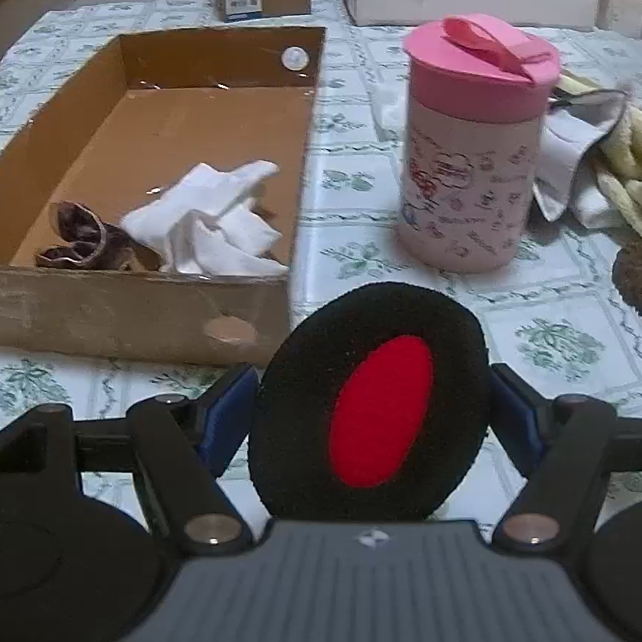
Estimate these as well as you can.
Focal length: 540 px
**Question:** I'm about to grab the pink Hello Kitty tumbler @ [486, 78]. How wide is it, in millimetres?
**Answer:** Around 76 mm across.

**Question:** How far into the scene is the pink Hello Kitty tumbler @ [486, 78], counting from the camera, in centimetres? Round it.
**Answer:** I'd say 26 cm.

